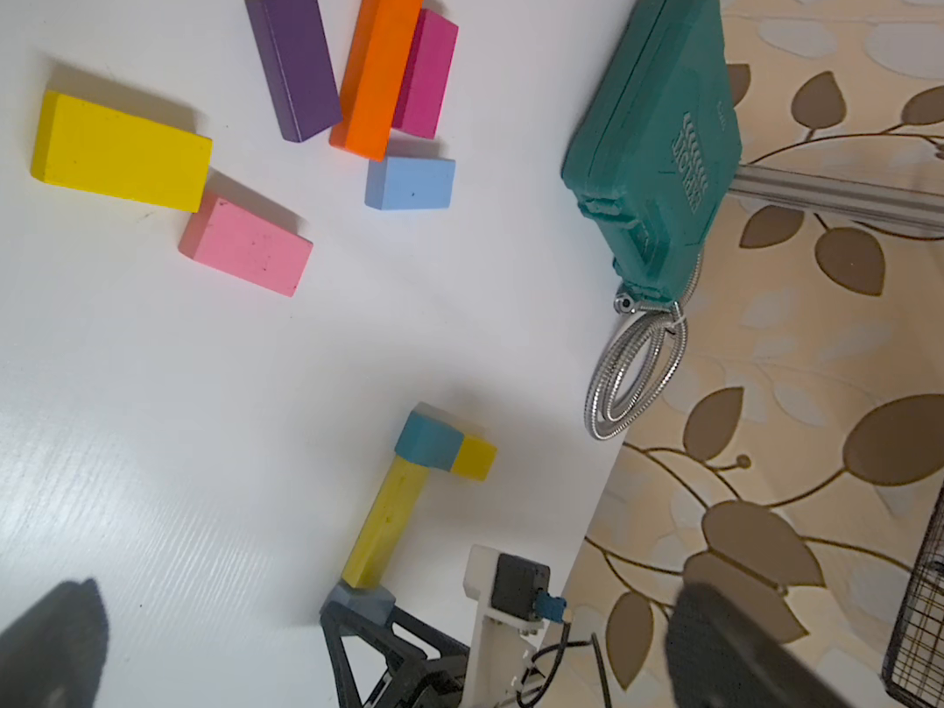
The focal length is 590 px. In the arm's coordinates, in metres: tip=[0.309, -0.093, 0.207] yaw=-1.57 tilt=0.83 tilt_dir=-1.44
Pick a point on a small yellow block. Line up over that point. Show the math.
Small yellow block: at (476, 459)
Going straight down, the gripper lands at: (8, 293)
Error right in the picture ≈ 0.282 m
Error up in the picture ≈ -0.216 m
Picture right, in the arm's axes = (cos(yaw), sin(yaw)) = (cos(-1.57), sin(-1.57)) = (0.001, -1.000)
Picture up, in the arm's axes = (-sin(yaw), cos(yaw)) = (1.000, 0.001)
Move = error right × picture right + error up × picture up = 0.282 × (0.001, -1.000) + (-0.216) × (1.000, 0.001) = (-0.216, -0.282) m
Target = tip + move = (0.309, -0.093) + (-0.216, -0.282) = (0.093, -0.375) m
Length of the move = √((-0.216)² + (-0.282)²) = 0.355 m
Already lined up (within 0.02 m)? 0.355 ≥ 0.02, so no
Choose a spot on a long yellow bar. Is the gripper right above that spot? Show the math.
Long yellow bar: at (383, 522)
Going straight down, the gripper lands at: (8, 293)
Error right in the picture ≈ 0.182 m
Error up in the picture ≈ -0.213 m
Picture right, in the arm's axes = (cos(yaw), sin(yaw)) = (cos(-1.57), sin(-1.57)) = (0.001, -1.000)
Picture up, in the arm's axes = (-sin(yaw), cos(yaw)) = (1.000, 0.001)
Move = error right × picture right + error up × picture up = 0.182 × (0.001, -1.000) + (-0.213) × (1.000, 0.001) = (-0.213, -0.182) m
Target = tip + move = (0.309, -0.093) + (-0.213, -0.182) = (0.096, -0.275) m
Length of the move = √((-0.213)² + (-0.182)²) = 0.280 m
Lined up (within 0.02 m)? 0.280 ≥ 0.02, so no
